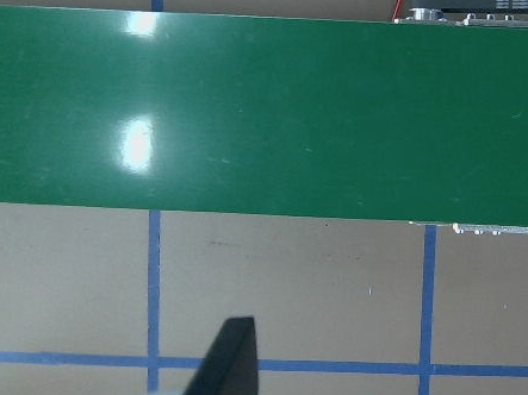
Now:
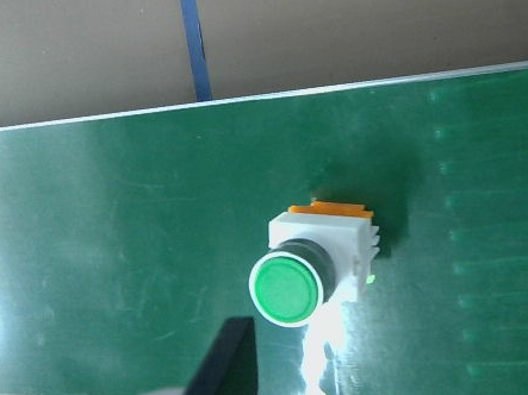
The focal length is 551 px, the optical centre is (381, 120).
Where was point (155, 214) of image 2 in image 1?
[126, 79]
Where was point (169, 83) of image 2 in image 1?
[131, 4]
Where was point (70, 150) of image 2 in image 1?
[69, 28]
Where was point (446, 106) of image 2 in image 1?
[328, 37]
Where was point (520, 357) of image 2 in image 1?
[347, 184]
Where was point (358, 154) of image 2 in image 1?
[273, 57]
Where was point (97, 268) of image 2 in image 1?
[71, 112]
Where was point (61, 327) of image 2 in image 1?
[30, 153]
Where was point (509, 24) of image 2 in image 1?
[368, 8]
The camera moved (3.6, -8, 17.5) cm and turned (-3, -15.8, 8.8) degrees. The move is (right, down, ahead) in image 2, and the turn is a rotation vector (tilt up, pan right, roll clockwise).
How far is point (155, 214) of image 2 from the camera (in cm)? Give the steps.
Match in image 1: (126, 79)
Lens distortion: small
Without the rotation = (126, 79) rotated by (3, 15.8, -8.8) degrees = (287, 80)
Shift in y = 80 - 214 = -134 px
Pixels from centre = 80 - 120 = -40 px
Depth = (focal length × move down - pixels from centre × move ahead) / shift = (551 × (-8) - (-40) × 17.5) / (-134) = (-4408 - (-700)) / (-134) = -3708 / (-134) = 27.7 cm
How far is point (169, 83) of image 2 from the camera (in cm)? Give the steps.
Match in image 1: (131, 4)
Lens distortion: small
Without the rotation = (131, 4) rotated by (3, 15.8, -8.8) degrees = (280, 10)
Shift in x = 280 - 169 = 111 px
Pixels from centre = 280 - 381 = -101 px
Depth = (focal length × move right - pixels from centre × move ahead) / shift = (551 × 3.6 - (-101) × 17.5) / 111 = (1983.6 - (-1767.5)) / 111 = 3751.1 / 111 = 33.8 cm
